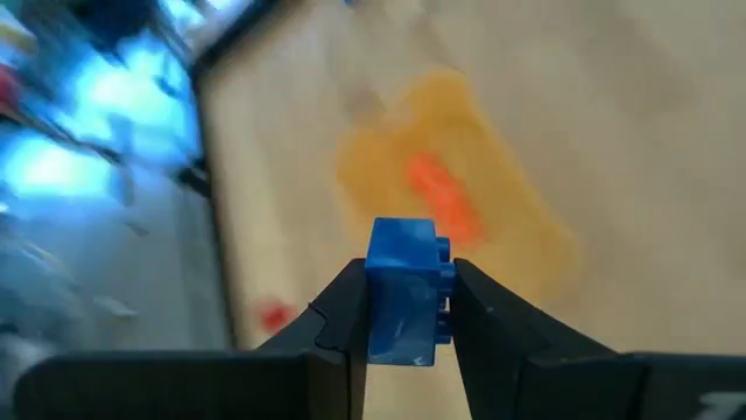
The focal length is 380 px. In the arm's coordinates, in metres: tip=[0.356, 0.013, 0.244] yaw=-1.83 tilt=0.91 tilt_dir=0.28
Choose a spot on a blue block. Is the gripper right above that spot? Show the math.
Blue block: pixel (406, 291)
Where the gripper would land: (411, 279)
Error right in the image ≈ 0.006 m
Error up in the image ≈ -0.006 m
Image right, in the arm's axes = (cos(yaw), sin(yaw)) = (cos(-1.83), sin(-1.83)) = (-0.256, -0.967)
Image up, in the arm's axes = (-sin(yaw), cos(yaw)) = (0.967, -0.256)
Move = error right * image right + error up * image up = 0.006 * (-0.256, -0.967) + (-0.006) * (0.967, -0.256) = (-0.007, -0.004) m
Target = tip + move = (0.356, 0.013) + (-0.007, -0.004) = (0.349, 0.009) m
Length of the move = sqrt((-0.007)^2 + (-0.004)^2) = 0.008 m
Lined up (within 0.02 m)? 0.008 < 0.02, so yes
